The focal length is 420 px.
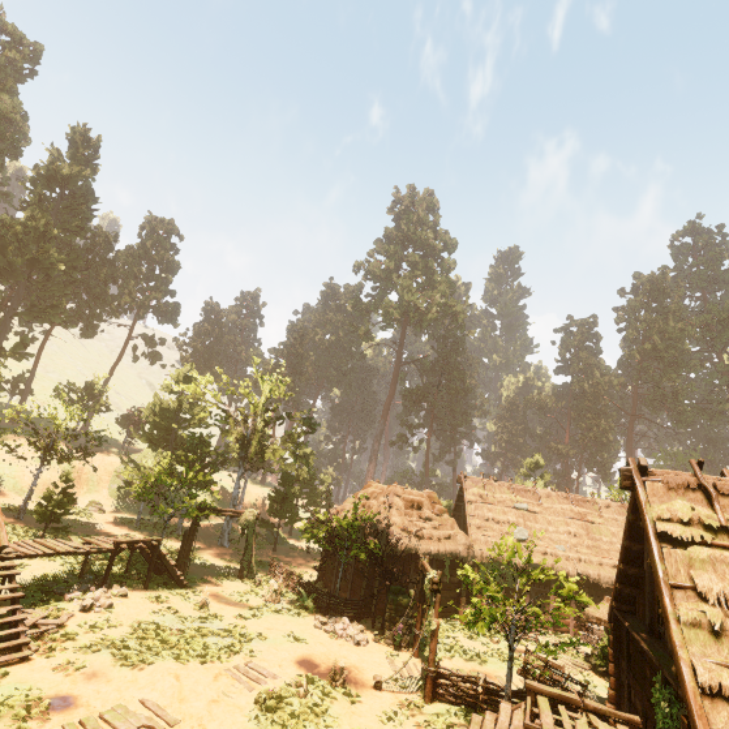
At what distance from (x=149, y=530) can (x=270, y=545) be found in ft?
31.8

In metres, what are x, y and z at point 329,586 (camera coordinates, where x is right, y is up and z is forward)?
(-2.11, -13.27, 25.12)

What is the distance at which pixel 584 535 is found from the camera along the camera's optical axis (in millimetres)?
26680

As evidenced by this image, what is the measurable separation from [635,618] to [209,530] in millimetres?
31153

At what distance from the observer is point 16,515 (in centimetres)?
2458

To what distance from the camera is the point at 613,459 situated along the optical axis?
58.0 metres

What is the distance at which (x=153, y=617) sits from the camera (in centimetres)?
1547

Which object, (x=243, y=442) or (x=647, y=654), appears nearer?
(x=647, y=654)

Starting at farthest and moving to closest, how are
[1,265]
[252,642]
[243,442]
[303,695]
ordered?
[1,265]
[243,442]
[252,642]
[303,695]

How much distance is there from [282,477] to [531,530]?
1952 centimetres

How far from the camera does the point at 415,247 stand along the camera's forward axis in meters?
68.6

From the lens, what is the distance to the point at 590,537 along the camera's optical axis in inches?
1053

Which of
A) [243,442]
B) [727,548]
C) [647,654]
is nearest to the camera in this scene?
[727,548]

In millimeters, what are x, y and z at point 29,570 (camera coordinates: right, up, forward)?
(-13867, -8519, 17126)

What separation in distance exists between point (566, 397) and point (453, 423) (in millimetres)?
21355

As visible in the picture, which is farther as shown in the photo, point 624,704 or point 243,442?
point 243,442

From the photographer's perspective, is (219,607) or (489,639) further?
(489,639)

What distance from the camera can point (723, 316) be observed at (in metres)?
57.3

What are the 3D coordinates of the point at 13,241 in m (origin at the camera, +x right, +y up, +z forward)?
(-34.94, 12.22, 40.83)

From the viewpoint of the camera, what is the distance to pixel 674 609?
8.16 m

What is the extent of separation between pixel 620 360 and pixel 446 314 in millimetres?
28601

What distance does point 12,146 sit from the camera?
4106 cm

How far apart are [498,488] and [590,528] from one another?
5901mm
